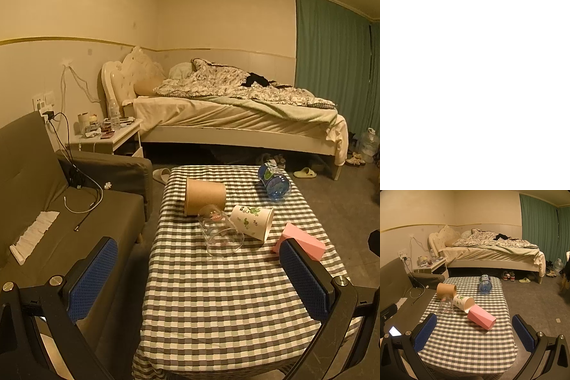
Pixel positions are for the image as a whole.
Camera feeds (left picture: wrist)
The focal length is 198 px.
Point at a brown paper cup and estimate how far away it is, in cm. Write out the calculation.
Pixel: (204, 196)
Opposite edges: (185, 196), (225, 200)
Apparent span = √((225 - 185)² + (200 - 196)²) = 40 px
Physical span ≈ 8.9 cm
Depth = focal length × physical span / apparent span = 198 × 8.9 / 40 = 44.1 cm
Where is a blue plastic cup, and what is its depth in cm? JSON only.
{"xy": [274, 180], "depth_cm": 49.2}
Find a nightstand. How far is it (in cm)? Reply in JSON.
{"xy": [109, 140], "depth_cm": 104.3}
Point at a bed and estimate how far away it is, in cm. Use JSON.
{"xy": [236, 117], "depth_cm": 143.7}
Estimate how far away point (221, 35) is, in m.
2.249
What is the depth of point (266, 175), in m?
0.527
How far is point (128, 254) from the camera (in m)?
0.745
